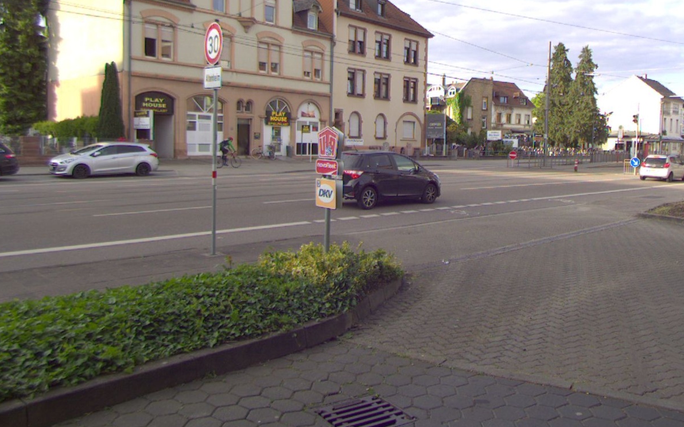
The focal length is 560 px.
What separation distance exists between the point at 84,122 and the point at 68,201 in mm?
21350

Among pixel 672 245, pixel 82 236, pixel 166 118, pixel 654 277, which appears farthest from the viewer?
pixel 166 118

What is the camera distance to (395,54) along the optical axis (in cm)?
4935

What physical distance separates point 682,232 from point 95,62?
34678mm

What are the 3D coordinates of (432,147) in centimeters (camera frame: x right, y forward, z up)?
(983, 5975, 687)

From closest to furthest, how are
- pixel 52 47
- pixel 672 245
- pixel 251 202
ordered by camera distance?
pixel 672 245
pixel 251 202
pixel 52 47

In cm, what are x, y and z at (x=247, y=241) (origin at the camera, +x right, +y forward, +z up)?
(-152, 956, -43)

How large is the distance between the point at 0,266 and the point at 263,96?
33803 millimetres

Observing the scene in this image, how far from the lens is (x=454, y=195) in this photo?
17.8 meters

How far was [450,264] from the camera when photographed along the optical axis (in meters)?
7.89

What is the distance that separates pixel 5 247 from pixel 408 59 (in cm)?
4495

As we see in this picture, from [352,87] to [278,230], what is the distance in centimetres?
3662

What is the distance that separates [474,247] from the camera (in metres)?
9.36

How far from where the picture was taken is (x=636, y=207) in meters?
13.6

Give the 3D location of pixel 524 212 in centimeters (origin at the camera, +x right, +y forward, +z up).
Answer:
(467, 1412, 1)

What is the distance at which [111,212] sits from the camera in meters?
12.8

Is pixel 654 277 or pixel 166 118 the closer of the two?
pixel 654 277

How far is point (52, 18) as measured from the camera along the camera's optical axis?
1594 inches

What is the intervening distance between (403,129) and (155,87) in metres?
23.5

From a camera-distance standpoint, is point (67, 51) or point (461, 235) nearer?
point (461, 235)

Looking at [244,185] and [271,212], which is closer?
[271,212]

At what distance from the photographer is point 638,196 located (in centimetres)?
1766

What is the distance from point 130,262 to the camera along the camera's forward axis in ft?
25.8
